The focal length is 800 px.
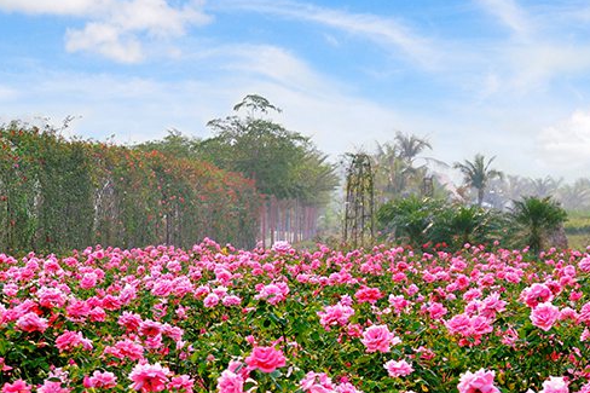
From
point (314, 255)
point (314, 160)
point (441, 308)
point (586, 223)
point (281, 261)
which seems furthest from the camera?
point (314, 160)

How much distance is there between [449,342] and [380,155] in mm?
49947

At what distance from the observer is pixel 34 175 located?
12935 millimetres

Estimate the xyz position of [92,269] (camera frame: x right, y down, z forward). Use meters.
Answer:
(-1.59, 0.57, 6.52)

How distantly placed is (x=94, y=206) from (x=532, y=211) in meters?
8.26

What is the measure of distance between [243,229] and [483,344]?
2146 centimetres

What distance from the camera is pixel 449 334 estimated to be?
12.6ft

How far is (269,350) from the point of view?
2.49 m

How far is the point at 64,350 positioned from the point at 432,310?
6.45ft

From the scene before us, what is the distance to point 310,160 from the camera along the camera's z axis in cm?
4074

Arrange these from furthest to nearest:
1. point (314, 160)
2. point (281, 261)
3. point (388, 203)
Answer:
point (314, 160)
point (388, 203)
point (281, 261)

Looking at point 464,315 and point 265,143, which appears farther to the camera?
point 265,143

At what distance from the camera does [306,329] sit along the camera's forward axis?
374 cm

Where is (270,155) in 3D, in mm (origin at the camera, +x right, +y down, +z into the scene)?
(-1004, -1712, 33478)

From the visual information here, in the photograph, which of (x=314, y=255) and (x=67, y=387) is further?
(x=314, y=255)

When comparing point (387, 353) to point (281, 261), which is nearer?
point (387, 353)

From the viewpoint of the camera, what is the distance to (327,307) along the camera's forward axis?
4.02 metres

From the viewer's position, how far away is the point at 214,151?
33.7 m

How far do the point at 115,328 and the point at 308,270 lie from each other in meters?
2.48

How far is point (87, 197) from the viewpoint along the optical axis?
47.3ft

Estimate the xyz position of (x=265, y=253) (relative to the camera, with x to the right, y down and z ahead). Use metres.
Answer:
(-0.33, 0.66, 9.31)

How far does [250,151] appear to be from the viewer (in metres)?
33.6

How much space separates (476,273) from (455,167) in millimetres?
37061
